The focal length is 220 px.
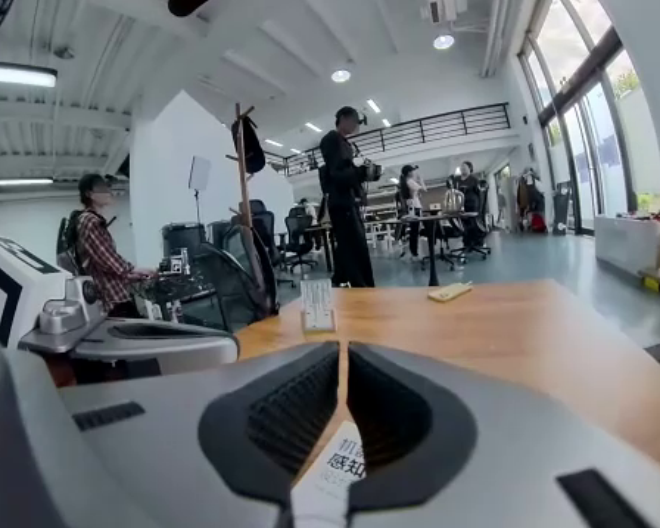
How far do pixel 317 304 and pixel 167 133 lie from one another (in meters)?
3.606

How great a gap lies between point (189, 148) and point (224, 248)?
312.1 cm

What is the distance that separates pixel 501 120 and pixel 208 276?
666.0 centimetres

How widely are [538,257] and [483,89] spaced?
185.42 inches

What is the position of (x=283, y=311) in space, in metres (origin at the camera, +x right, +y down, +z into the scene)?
(-0.169, 0.176, 0.806)

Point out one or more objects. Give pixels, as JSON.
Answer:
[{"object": "book", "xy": [332, 477]}]

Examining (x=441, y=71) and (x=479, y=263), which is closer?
(x=479, y=263)

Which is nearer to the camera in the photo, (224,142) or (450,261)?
(450,261)

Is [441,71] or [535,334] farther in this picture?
[441,71]

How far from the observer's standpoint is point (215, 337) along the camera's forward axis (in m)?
0.149

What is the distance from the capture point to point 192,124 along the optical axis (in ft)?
9.611

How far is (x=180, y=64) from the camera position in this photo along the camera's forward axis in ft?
4.485

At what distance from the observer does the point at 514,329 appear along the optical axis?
0.412 m

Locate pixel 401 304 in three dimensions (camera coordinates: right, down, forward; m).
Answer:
(0.233, 0.137, 0.710)

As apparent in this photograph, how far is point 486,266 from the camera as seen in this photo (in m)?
2.339

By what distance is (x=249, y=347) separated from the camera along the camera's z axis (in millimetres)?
567

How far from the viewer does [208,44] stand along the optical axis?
3.914 ft

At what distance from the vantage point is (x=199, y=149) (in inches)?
122.76
